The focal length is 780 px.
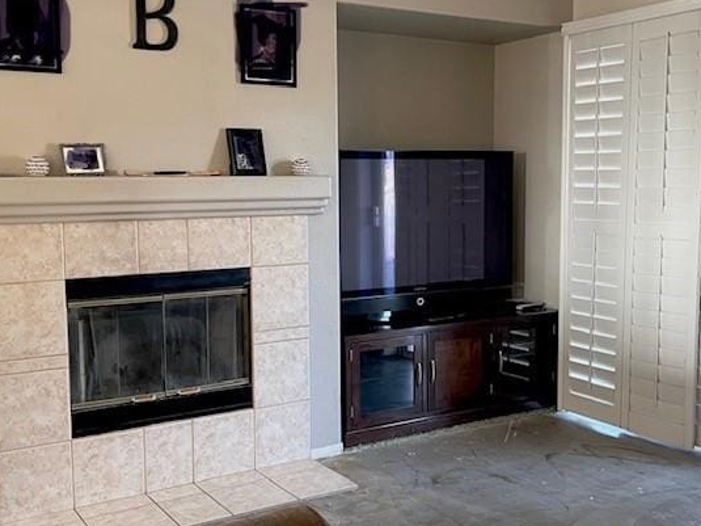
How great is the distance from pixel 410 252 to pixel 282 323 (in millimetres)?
964

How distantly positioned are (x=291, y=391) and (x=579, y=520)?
1.49 metres

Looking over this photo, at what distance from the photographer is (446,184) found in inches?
179

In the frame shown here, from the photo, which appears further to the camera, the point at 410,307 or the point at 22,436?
the point at 410,307

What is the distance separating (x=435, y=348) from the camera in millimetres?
4348

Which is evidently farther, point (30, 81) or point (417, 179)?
point (417, 179)

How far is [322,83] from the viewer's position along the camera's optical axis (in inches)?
155

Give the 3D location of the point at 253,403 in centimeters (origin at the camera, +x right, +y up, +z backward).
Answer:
(-47, -69, -383)

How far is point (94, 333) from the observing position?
345 cm

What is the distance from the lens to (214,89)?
3630 millimetres

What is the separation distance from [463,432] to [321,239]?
54.3 inches

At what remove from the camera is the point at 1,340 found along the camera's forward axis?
126 inches

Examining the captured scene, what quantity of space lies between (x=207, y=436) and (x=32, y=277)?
43.1 inches

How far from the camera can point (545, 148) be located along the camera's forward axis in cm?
483

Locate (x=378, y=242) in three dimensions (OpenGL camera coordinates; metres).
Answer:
(0.15, 0.12, -4.34)

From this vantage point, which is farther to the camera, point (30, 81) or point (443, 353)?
point (443, 353)

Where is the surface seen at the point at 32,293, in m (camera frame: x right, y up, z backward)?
(-1.32, -0.13, -3.25)

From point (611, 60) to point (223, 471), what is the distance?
9.73 feet

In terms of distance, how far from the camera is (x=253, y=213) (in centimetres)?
372

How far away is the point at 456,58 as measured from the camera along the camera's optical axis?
16.6ft

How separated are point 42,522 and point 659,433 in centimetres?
304
